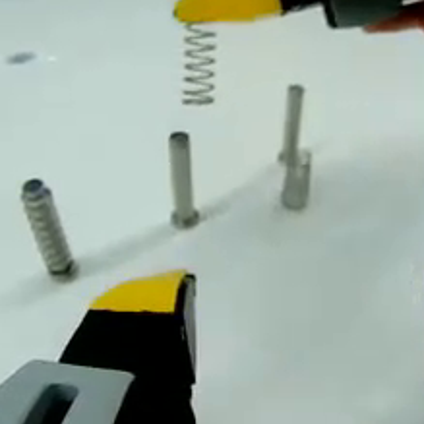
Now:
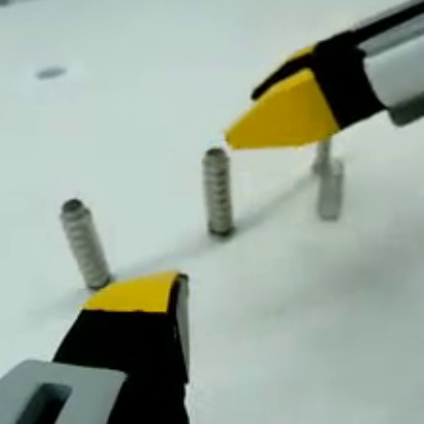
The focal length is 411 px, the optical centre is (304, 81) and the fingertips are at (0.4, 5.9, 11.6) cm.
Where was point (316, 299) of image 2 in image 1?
[288, 291]
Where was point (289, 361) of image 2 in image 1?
[269, 355]
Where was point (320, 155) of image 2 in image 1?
[287, 146]
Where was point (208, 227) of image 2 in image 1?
[172, 214]
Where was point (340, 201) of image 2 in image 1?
[307, 191]
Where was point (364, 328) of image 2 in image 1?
[335, 321]
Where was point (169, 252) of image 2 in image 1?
[135, 239]
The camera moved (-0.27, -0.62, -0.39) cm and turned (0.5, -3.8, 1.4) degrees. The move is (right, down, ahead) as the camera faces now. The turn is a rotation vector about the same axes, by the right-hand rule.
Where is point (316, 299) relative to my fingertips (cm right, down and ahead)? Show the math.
Match in image 1: (288, 291)
Lens distortion: too large to triangulate
Depth ≈ 19.1 cm
Right of the camera ≈ 0.6 cm
Down from the camera ≈ 11.2 cm
Offset = (right, down, depth) − fingertips = (0.6, 11.2, 19.1) − (0.4, 5.9, 11.6) = (0.2, 5.3, 7.5) cm
If I closed now, would that point be between the fingertips? no
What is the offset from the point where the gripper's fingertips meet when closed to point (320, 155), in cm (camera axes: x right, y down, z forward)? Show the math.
Match in image 1: (287, 146)
Lens distortion: small
With the camera's turn undone = (287, 146) rotated by (-0.5, 3.8, -1.4) degrees = (316, 150)
Disparity in y = 150 − 155 = -5 px, too small to triangulate
Depth ≈ 29.7 cm
Right of the camera = (x − centre x) × depth / focal length = (320 − 304) × 29.7 / 411 = 1.2 cm
Down from the camera = (y − centre y) × depth / focal length = (155 − 81) × 29.7 / 411 = 5.3 cm
Offset = (right, down, depth) − fingertips = (1.2, 5.3, 29.7) − (0.4, 5.9, 11.6) = (0.8, -0.6, 18.1) cm
If I closed now, would that point be between the fingertips? no
